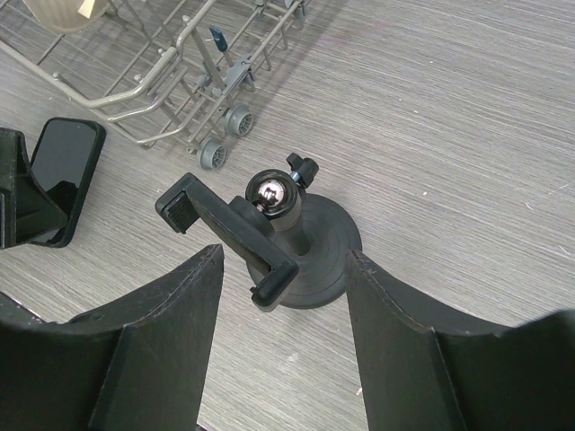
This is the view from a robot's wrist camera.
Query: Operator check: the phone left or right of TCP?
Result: Should be left.
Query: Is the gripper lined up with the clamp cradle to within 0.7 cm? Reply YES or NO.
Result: NO
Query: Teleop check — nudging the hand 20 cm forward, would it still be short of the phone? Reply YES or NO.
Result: YES
